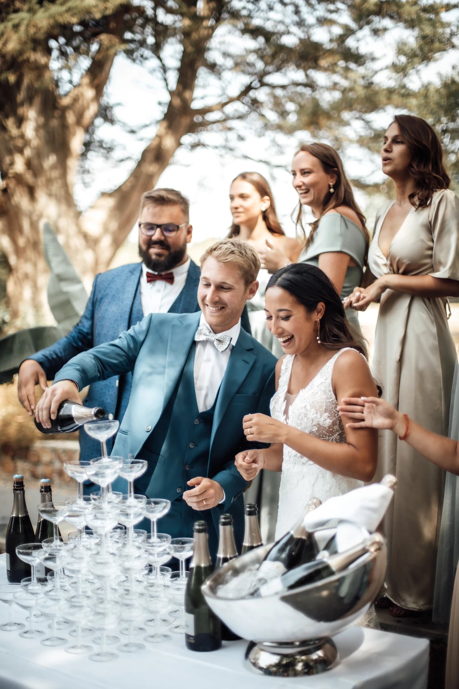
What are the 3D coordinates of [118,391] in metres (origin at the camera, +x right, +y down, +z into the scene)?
(-0.50, 0.21, 2.97)

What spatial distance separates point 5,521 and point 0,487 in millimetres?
427

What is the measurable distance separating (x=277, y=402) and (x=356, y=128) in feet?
9.77

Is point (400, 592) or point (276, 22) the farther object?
point (276, 22)

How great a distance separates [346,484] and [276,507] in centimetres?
131

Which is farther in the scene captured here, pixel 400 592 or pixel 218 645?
pixel 400 592

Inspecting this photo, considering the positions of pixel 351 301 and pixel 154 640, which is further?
pixel 351 301

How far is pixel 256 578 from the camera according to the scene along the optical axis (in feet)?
4.10

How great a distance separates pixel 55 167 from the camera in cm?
580

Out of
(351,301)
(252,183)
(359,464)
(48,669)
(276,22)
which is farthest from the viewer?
(276,22)

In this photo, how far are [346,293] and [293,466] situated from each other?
3.74 feet

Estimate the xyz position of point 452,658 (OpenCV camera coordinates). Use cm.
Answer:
(62, 87, 181)

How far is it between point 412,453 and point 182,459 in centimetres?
115

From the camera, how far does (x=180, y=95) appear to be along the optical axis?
5590 millimetres

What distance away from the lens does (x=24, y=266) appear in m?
5.87

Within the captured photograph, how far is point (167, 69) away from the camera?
5559 mm

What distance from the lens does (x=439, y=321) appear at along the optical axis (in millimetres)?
2822

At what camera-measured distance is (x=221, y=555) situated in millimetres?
1414

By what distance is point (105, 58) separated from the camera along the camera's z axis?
5.66m

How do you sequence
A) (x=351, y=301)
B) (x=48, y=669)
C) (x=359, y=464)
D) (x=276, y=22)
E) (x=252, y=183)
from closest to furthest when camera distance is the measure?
1. (x=48, y=669)
2. (x=359, y=464)
3. (x=351, y=301)
4. (x=252, y=183)
5. (x=276, y=22)

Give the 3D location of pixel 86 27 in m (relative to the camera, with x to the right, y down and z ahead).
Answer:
(-1.21, -2.67, 5.53)

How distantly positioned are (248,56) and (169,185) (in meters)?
1.22

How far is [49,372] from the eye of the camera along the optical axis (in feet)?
8.34
